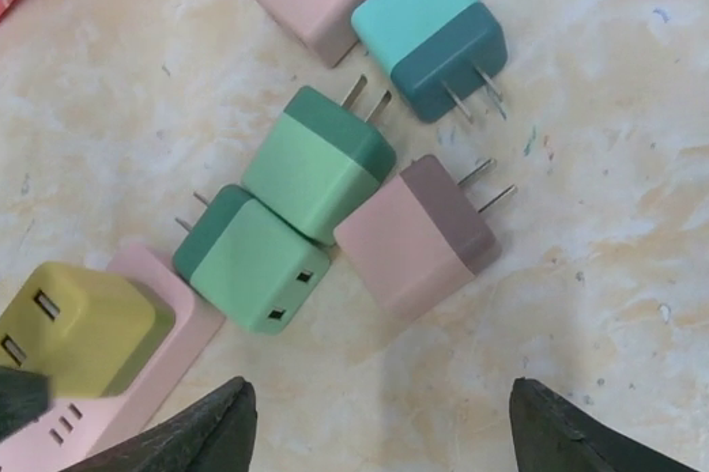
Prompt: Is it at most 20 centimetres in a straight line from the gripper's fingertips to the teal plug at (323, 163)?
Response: yes

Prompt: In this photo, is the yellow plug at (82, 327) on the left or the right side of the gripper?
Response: left

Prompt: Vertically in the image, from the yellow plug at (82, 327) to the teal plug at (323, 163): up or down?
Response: up

